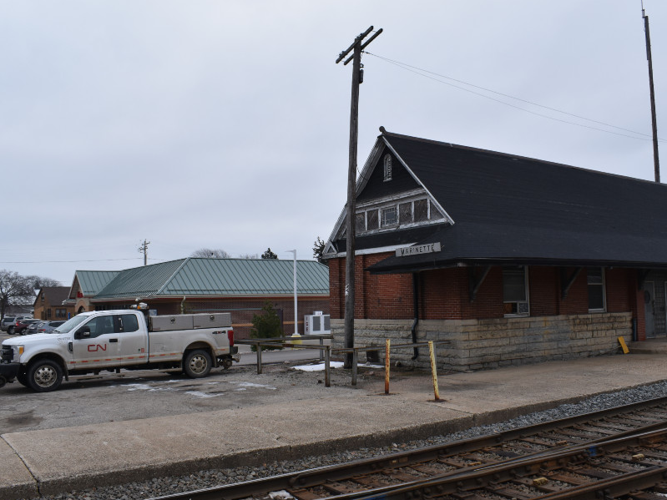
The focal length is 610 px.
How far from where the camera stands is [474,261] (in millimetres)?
14349

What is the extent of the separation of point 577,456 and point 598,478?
69 cm

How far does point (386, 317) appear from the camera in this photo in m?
18.5

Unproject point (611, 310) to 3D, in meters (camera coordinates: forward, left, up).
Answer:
(19.42, -9.14, -1.97)

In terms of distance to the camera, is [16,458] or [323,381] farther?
[323,381]

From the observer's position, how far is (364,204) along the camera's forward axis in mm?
20486

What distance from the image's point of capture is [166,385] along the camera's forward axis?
50.1 ft

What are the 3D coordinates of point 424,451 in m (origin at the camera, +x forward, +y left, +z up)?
(7.61, -1.16, -2.56)

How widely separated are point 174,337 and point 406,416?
8.57m

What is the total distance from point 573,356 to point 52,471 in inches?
593

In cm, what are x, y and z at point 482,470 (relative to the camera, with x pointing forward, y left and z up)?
(667, -167, -248)

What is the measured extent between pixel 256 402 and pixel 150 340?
5285mm

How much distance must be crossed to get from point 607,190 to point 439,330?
12.1m

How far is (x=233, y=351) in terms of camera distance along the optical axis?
57.5ft

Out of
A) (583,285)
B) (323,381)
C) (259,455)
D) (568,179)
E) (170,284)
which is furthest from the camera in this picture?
(170,284)

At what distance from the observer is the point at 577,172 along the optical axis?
2394 centimetres

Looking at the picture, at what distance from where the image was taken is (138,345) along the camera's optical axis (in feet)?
51.8

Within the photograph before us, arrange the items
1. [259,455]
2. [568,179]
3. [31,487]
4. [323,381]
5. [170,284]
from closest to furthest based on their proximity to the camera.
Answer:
1. [31,487]
2. [259,455]
3. [323,381]
4. [568,179]
5. [170,284]

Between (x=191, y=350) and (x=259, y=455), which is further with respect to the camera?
(x=191, y=350)

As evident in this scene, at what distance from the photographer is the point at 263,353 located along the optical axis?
1137 inches

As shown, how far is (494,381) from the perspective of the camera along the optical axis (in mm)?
13507

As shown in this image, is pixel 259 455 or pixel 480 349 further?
pixel 480 349

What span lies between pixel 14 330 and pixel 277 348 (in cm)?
3447
